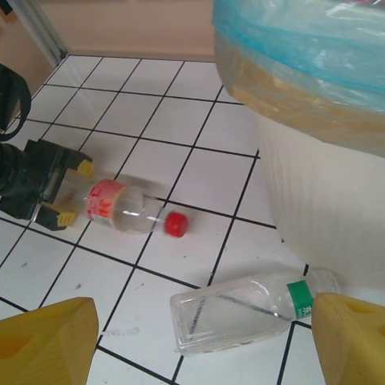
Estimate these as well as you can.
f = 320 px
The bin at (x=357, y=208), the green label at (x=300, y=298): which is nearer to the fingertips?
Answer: bin
